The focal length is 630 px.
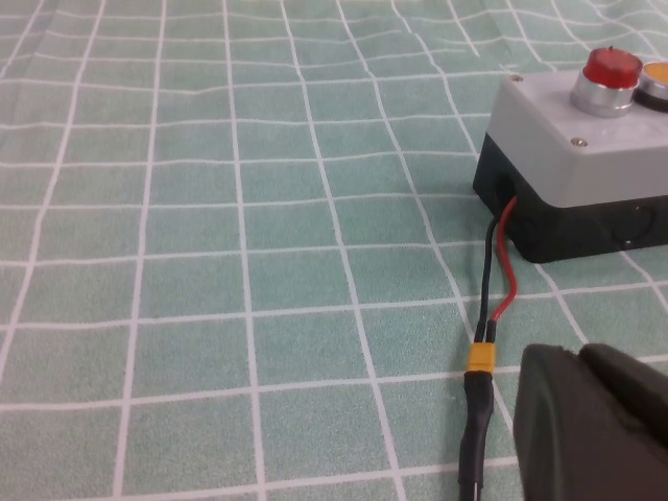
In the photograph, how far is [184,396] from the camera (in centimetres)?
24.3

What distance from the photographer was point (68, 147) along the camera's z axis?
1.171 feet

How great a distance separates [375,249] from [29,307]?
15.7cm

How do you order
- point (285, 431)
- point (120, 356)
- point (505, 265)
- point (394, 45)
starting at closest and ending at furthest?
point (285, 431), point (120, 356), point (505, 265), point (394, 45)

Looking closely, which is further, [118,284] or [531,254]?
[531,254]

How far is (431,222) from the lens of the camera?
0.329m

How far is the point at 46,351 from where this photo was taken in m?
0.255

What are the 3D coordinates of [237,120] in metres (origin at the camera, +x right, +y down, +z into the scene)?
(-0.055, -0.085, 0.389)

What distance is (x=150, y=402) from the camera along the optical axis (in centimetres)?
24.0

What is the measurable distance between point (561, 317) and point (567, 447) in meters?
0.216

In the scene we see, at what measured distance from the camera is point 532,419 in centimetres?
10.7

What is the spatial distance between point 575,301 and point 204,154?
212 millimetres

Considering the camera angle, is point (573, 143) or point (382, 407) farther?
point (573, 143)

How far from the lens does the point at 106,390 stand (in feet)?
0.796

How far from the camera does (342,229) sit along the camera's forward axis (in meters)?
0.320

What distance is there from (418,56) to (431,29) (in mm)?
61

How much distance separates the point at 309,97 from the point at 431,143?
3.49 inches

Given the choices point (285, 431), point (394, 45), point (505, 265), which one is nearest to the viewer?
point (285, 431)

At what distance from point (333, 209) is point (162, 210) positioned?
0.088m

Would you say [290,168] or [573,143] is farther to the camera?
[290,168]

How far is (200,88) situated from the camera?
0.415m

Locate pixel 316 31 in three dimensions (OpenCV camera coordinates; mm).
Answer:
(-8, -175, 491)

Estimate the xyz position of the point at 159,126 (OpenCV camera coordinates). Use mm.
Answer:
(-100, -79, 379)
